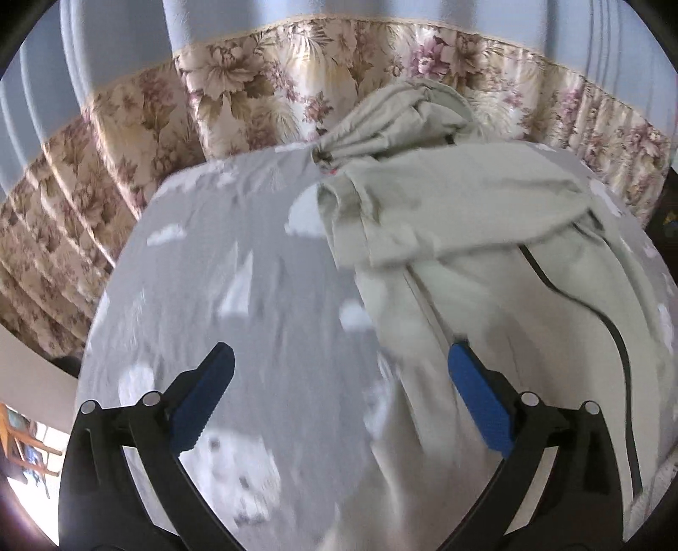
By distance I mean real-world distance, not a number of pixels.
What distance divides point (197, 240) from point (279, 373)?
21.2 centimetres

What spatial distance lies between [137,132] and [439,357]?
612mm

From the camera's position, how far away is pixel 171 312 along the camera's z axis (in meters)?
0.238

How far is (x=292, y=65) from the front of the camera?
35.3 cm

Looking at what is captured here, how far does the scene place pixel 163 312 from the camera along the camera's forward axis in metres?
0.239

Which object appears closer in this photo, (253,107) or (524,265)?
(524,265)

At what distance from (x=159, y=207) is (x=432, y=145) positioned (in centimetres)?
46.2

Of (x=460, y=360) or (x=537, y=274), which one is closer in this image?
(x=460, y=360)

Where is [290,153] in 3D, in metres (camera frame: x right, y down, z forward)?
(-0.086, -0.212, 0.429)

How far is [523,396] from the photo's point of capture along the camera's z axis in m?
0.063

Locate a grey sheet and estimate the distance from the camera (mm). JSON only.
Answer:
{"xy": [237, 271], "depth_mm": 266}

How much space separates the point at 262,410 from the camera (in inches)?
7.01

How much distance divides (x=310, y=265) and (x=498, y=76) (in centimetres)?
61.9

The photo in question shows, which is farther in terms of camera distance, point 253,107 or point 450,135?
point 253,107

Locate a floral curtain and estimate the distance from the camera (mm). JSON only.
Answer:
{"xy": [263, 85], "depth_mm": 428}

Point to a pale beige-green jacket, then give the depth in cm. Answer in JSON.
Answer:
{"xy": [466, 221], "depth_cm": 21.9}

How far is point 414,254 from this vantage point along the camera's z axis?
215 mm

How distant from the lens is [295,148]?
43.8 centimetres

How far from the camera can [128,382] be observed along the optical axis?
186 millimetres

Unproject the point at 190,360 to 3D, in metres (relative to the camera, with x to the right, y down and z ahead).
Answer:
(-0.139, 0.082, 0.205)
